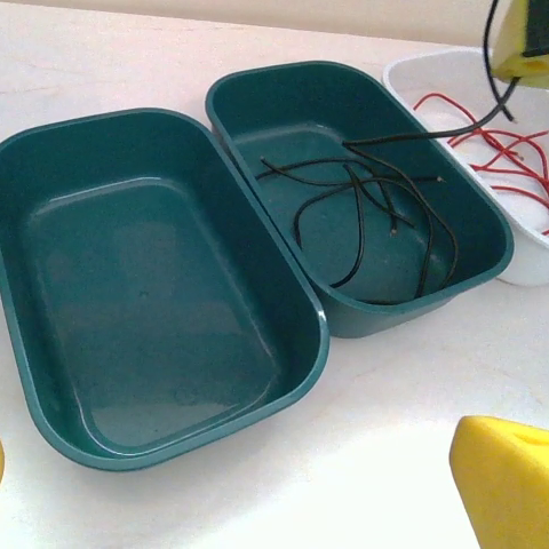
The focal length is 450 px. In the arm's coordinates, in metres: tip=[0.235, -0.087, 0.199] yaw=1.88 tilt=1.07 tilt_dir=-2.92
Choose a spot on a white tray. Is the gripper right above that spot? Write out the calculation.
White tray: at (538, 269)
Where the gripper would land: (179, 531)
Gap right in the picture: about 0.258 m
Gap up in the picture: about 0.168 m
Picture right, in the arm's axes = (cos(yaw), sin(yaw)) = (cos(1.88), sin(1.88)) = (-0.304, 0.953)
Picture up, in the arm's axes = (-sin(yaw), cos(yaw)) = (-0.953, -0.304)
Move = gap right * picture right + gap up * picture up = 0.258 * (-0.304, 0.953) + 0.168 * (-0.953, -0.304) = (-0.239, 0.195) m
Target = tip + move = (0.235, -0.087) + (-0.239, 0.195) = (-0.004, 0.108) m
Distance to move = sqrt((-0.239)^2 + 0.195^2) = 0.308 m
Lined up (within 0.02 m)? 0.308 >= 0.02, so no
